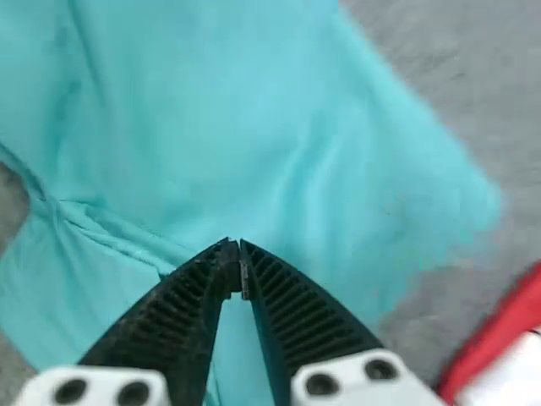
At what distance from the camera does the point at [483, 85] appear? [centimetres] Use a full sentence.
Looking through the camera, the point at [483, 85] is about 20 cm away.

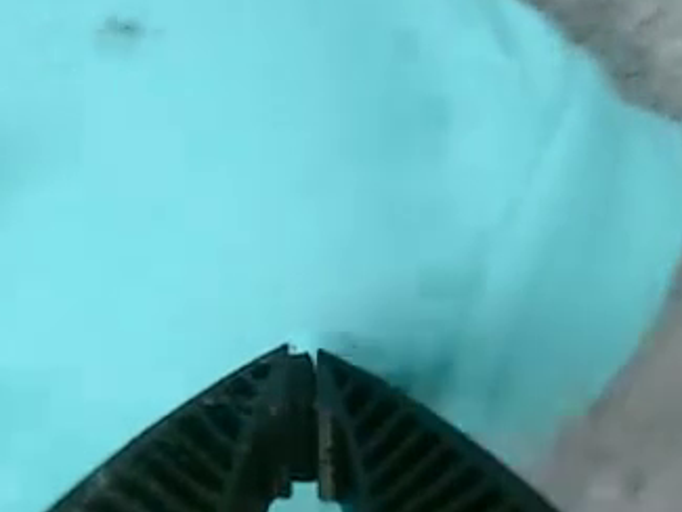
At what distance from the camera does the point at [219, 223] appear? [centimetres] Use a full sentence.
Looking through the camera, the point at [219, 223] is about 14 cm away.

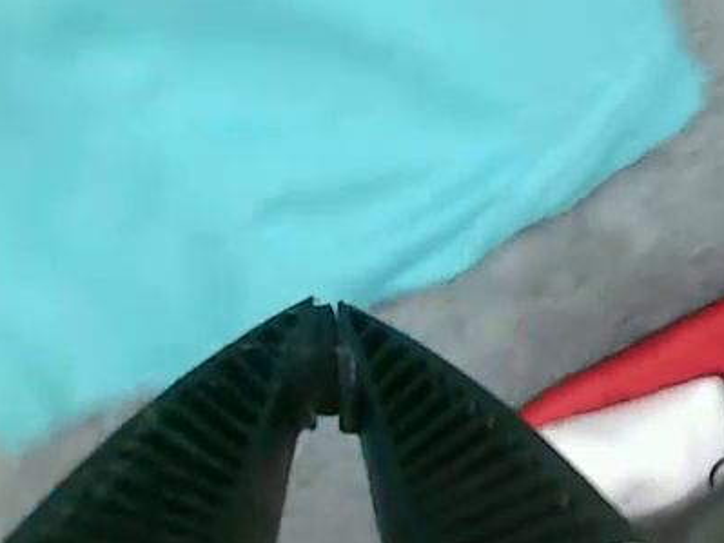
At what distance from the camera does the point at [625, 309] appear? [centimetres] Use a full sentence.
Looking through the camera, the point at [625, 309] is about 25 cm away.

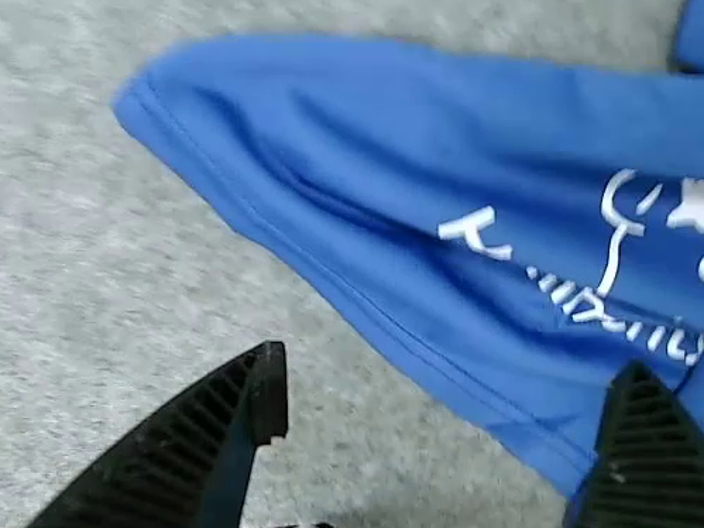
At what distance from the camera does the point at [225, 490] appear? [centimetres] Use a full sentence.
Looking through the camera, the point at [225, 490] is about 10 cm away.

